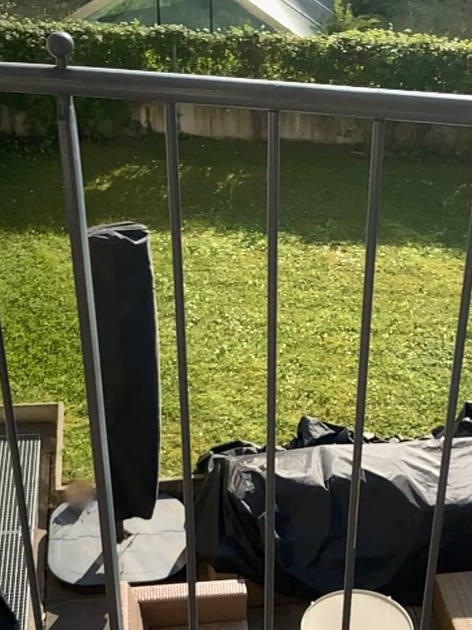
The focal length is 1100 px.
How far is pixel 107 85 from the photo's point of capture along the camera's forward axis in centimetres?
141

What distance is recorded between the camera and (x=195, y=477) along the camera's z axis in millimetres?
1635

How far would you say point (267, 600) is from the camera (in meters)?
1.76

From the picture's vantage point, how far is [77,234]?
1.49 meters

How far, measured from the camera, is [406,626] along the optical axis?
1769 mm

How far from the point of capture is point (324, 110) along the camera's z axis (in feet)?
4.47

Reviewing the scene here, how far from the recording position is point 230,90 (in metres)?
1.37

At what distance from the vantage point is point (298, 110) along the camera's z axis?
1365mm

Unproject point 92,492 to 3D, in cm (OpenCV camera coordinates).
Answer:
(-22, 27, 168)

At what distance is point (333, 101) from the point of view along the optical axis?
136 cm

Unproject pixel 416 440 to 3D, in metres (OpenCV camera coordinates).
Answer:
(0.27, 0.19, 1.65)
